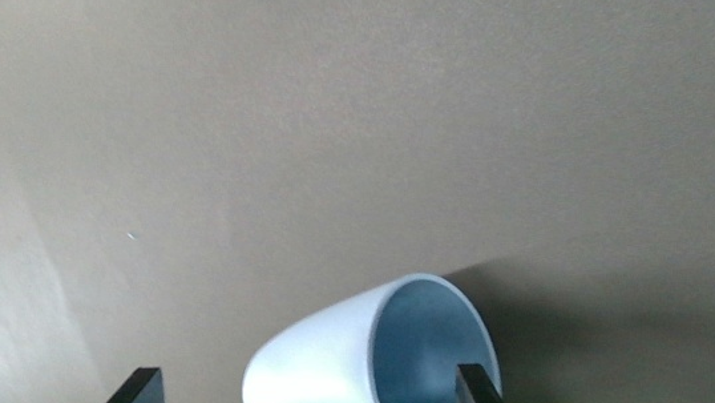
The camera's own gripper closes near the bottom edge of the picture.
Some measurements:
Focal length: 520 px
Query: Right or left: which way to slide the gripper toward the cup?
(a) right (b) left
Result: (a) right
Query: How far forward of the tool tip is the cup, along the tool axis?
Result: 1.6 cm
